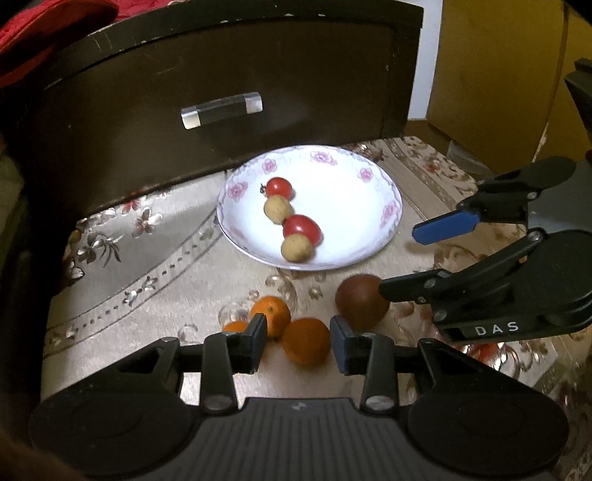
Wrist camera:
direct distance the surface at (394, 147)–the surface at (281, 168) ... 178 millimeters
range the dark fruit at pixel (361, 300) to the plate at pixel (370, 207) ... 124 millimeters
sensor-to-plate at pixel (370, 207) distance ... 274 millimeters
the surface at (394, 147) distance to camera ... 364 millimeters
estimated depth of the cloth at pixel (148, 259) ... 256 millimeters
